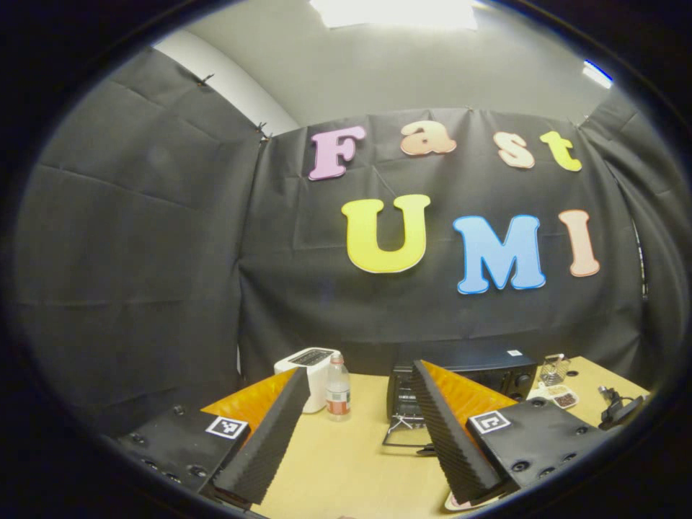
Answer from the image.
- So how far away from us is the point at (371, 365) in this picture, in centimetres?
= 80.9
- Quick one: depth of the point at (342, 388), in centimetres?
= 48.1
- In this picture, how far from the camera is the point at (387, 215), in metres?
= 0.895
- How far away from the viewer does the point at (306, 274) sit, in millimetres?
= 929
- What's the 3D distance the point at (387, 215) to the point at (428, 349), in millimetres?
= 585
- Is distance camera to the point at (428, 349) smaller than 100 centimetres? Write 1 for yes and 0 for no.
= 1
